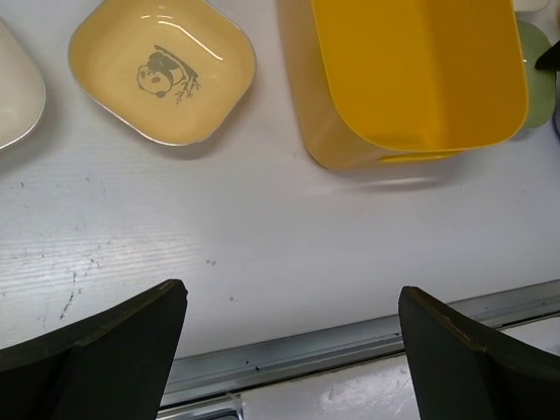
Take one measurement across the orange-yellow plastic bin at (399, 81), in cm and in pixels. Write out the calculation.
Real size ≈ 22.1 cm
Opposite edges: (292, 86), (521, 62)
Size in pixels = √((521 − 292)² + (86 − 62)²) = 230 px
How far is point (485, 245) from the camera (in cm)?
48.1
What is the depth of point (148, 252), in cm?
36.4
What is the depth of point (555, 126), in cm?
53.8
